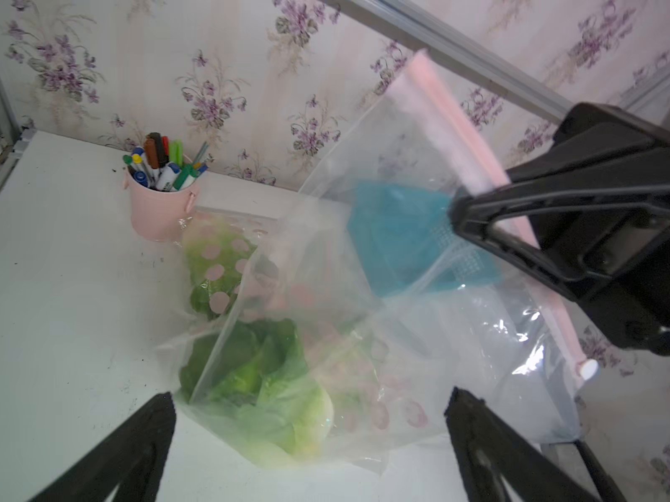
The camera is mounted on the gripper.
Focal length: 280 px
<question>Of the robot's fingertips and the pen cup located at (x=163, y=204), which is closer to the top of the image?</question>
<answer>the pen cup located at (x=163, y=204)</answer>
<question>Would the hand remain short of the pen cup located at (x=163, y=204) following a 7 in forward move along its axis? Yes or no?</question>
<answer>yes</answer>
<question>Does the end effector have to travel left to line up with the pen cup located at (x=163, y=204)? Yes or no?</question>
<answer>yes</answer>
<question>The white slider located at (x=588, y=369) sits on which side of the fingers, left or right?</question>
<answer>right</answer>
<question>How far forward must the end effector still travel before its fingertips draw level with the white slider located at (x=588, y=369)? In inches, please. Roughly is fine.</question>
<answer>approximately 2 in</answer>
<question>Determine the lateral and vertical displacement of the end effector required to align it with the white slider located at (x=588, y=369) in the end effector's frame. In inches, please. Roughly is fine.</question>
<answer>right by 6 in, then down by 2 in</answer>
